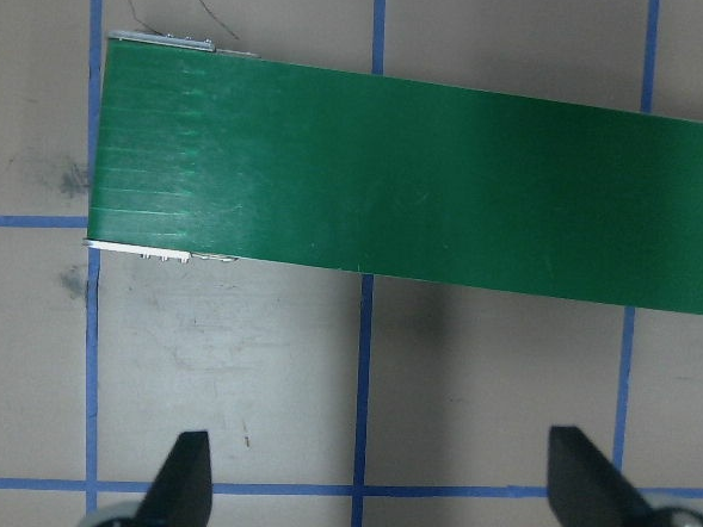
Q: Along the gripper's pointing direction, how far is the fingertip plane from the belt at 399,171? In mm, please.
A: About 272mm.
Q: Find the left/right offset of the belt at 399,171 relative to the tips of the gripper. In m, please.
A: Right by 0.039m.
